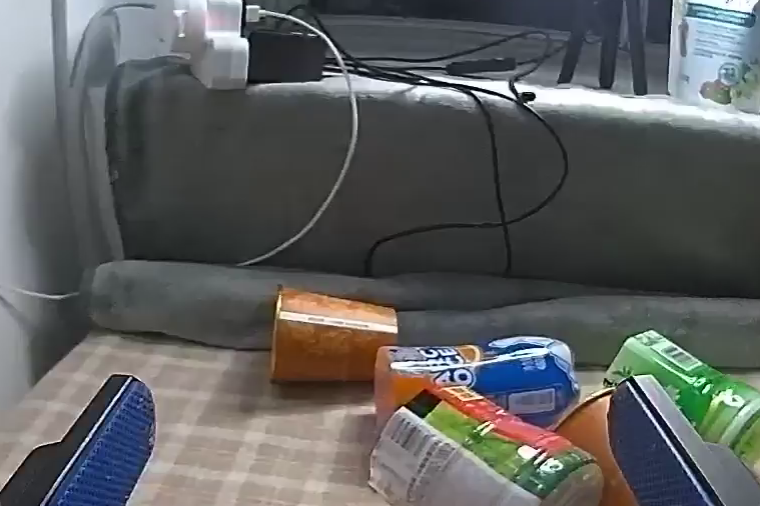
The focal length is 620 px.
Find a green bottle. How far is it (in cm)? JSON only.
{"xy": [730, 414], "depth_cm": 31.6}
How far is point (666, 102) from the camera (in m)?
0.480
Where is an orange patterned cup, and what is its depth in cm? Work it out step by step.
Pixel: (323, 338)
Edges: (274, 334), (395, 343)
Size in pixels = √((395 - 274)² + (343 - 334)²) = 121 px
Real size ≈ 8.4 cm
Depth = focal length · real size / size in pixels = 620 · 8.4 / 121 = 43.0 cm
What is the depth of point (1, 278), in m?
0.425
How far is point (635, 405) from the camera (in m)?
0.099
